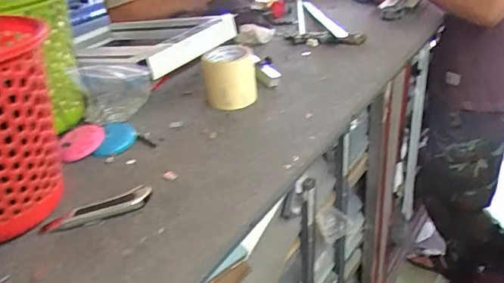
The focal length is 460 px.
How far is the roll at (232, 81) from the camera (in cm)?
89.4
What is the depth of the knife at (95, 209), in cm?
63.3
